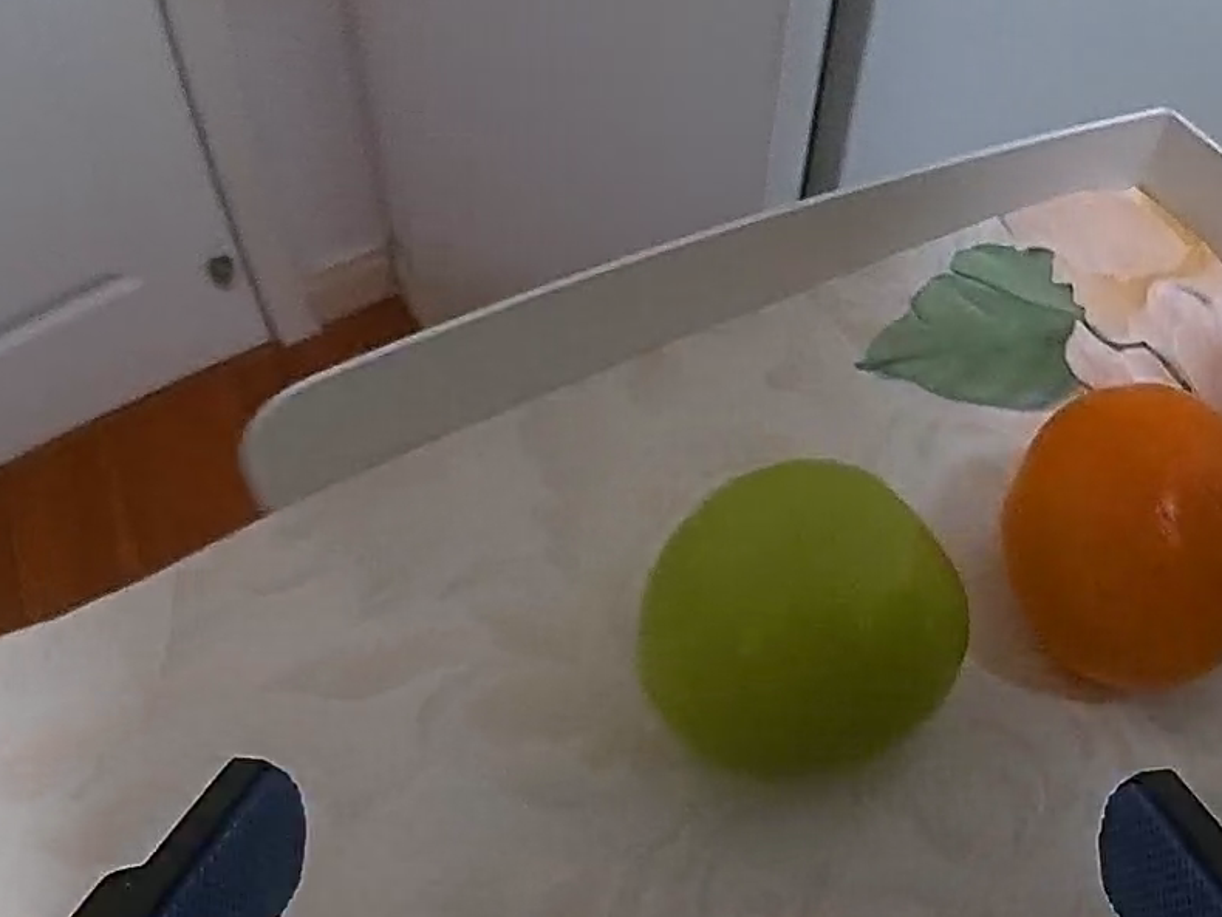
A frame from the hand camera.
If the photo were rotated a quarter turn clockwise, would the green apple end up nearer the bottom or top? bottom
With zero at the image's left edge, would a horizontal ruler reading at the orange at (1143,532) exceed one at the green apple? yes
